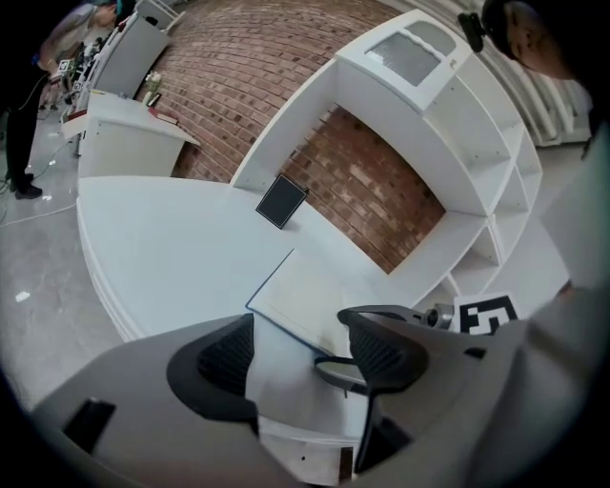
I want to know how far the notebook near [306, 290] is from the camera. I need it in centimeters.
Close to 24.1cm.
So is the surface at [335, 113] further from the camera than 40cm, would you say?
Yes
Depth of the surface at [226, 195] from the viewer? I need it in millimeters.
Maybe 316mm.
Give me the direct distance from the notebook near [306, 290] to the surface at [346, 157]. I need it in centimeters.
roughly 60.8cm
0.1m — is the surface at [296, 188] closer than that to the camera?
No
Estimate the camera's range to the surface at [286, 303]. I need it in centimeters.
Approximately 18.5cm.
